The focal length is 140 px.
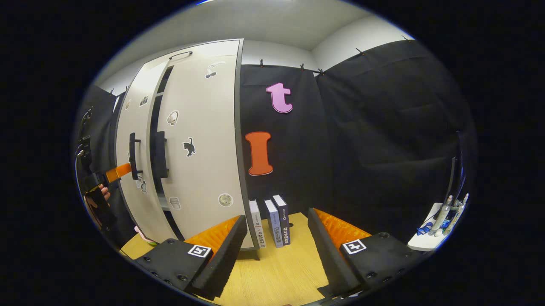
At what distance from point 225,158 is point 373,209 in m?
0.973

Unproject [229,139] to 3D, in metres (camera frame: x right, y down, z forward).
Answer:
(-0.120, -0.052, 0.355)

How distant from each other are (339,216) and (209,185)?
40.53 inches

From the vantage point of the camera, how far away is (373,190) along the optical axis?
27.65 inches

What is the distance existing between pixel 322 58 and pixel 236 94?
6.503ft

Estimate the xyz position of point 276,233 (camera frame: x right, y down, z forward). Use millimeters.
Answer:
(13, 384, 513)

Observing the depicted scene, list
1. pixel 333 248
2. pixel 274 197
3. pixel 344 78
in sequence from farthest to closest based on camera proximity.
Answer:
pixel 344 78, pixel 274 197, pixel 333 248

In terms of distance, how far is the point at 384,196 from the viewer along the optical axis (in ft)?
2.060

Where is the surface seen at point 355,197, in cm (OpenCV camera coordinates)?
(59.4, 34.1, 81.5)

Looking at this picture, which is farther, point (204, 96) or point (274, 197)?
point (274, 197)

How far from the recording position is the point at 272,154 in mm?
931

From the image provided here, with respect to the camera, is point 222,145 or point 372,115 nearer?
point 222,145

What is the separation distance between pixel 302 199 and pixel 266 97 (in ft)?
2.994

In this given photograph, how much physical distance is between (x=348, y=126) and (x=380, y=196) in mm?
606

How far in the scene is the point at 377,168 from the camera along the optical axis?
0.682 m

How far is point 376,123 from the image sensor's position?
668 millimetres

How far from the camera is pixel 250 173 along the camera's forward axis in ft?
2.963

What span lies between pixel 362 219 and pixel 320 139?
78.5 centimetres

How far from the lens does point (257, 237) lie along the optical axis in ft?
1.636

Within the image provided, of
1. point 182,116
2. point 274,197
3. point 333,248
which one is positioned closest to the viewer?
point 333,248

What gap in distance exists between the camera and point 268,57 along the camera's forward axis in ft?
3.288

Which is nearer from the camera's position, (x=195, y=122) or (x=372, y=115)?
(x=195, y=122)

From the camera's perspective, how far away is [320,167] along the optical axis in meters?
0.981
